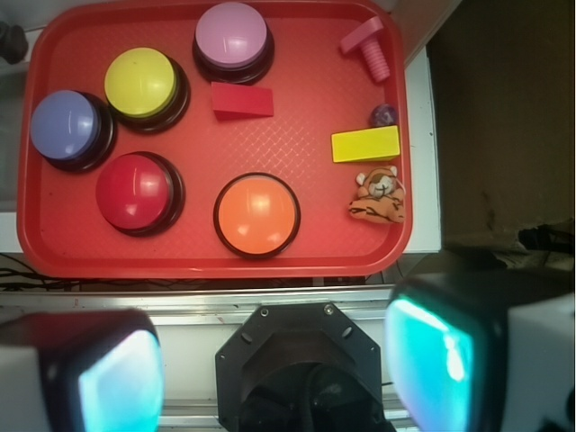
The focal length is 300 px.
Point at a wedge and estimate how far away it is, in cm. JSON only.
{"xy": [366, 145], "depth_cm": 29.8}
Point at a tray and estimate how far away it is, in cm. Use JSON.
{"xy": [217, 256], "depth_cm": 30.4}
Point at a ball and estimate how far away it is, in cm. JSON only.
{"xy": [384, 116], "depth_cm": 29.4}
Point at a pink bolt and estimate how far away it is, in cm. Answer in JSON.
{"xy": [369, 47], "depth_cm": 30.2}
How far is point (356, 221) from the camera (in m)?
0.310
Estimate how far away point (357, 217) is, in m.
0.300
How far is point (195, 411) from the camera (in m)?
0.288
